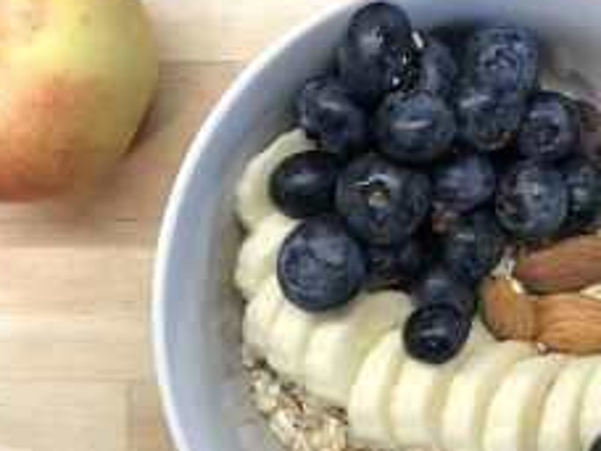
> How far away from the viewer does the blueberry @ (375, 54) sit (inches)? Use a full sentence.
From the viewpoint of this photo, the blueberry @ (375, 54) is 15.2 inches away.
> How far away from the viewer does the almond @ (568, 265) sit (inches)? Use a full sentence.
From the viewpoint of this photo, the almond @ (568, 265) is 16.4 inches away.
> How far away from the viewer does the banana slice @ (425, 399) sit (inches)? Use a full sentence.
From the viewpoint of this photo, the banana slice @ (425, 399) is 16.1 inches away.
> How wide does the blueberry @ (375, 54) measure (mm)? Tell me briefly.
The width of the blueberry @ (375, 54) is 21 millimetres.
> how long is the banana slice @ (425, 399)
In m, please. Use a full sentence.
The estimate for the length of the banana slice @ (425, 399) is 0.030 metres.
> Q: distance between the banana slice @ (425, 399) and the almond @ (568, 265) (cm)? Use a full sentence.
In the real scene, the banana slice @ (425, 399) and the almond @ (568, 265) are separated by 4.2 centimetres, point to point.
